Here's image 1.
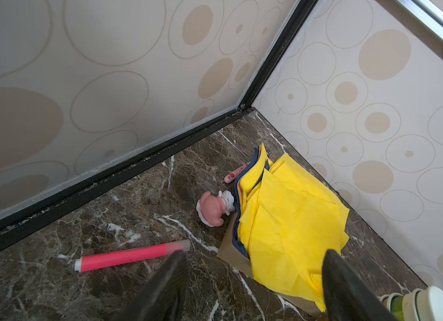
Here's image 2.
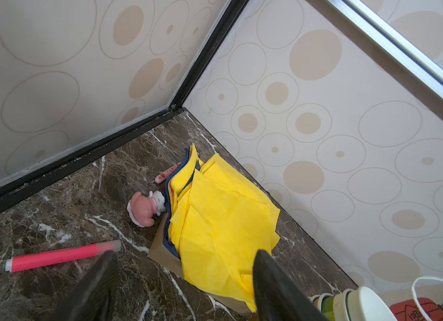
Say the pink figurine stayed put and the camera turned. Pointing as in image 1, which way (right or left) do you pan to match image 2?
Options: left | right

right

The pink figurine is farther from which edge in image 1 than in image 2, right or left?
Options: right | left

left

